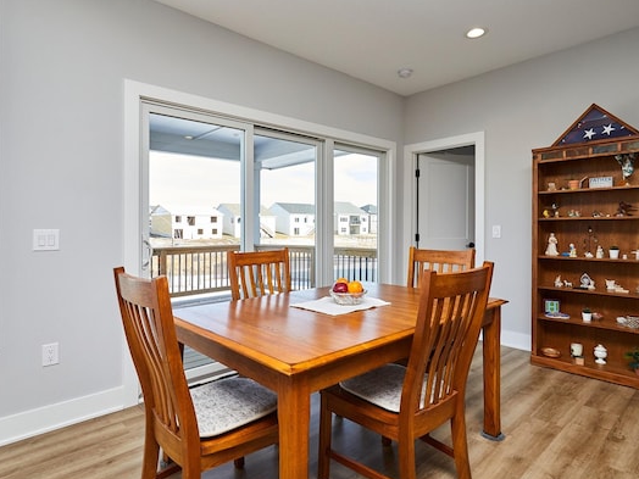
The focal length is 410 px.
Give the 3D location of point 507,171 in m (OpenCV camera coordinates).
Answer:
(1.76, -0.64, 3.82)

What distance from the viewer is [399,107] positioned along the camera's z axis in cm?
461

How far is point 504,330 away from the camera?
388 cm

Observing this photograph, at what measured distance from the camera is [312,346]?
1.32m

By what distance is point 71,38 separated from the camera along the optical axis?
238cm

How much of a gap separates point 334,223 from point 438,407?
2660 millimetres

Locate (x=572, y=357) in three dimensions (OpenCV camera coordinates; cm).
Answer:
(206, 96, 331)

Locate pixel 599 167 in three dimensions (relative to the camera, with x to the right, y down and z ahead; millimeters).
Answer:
(2256, -580, 3293)

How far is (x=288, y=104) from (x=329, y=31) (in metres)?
0.68

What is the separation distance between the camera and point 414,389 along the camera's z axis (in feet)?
4.75

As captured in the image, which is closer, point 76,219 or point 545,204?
point 76,219

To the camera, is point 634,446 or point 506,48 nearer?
point 634,446

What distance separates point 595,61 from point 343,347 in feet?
11.3

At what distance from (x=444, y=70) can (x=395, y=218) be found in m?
1.57

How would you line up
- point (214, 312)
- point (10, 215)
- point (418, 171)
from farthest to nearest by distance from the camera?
point (418, 171) → point (10, 215) → point (214, 312)

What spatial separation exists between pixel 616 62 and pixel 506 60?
0.83 metres

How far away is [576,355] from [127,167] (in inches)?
144

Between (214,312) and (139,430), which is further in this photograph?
(139,430)

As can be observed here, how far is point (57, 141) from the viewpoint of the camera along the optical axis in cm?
233

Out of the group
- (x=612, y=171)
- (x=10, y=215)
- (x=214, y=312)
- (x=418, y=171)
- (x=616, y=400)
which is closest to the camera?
(x=214, y=312)

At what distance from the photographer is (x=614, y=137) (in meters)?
3.03

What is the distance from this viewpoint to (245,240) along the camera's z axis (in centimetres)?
333

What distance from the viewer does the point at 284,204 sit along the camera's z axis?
3698 millimetres
